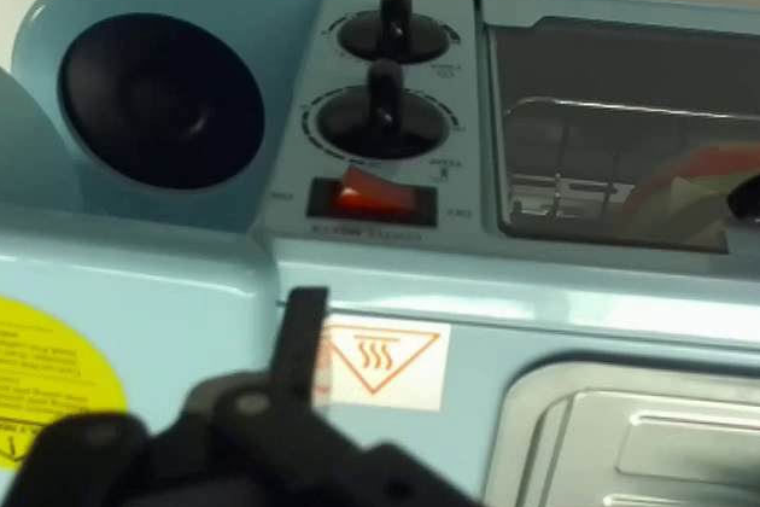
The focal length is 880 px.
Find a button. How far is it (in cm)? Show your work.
Location: (367, 199)
Opposite edges: (311, 190), (436, 201)
Apparent span = √((436 - 311)² + (201 - 190)²) = 125 px
Physical span ≈ 3.1 cm
Distance from the camera = focal length × physical span / apparent span = 880 × 3.1 / 125 = 21.8 cm
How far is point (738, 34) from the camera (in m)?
0.320
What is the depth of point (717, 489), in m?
0.234
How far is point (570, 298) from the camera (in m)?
0.202
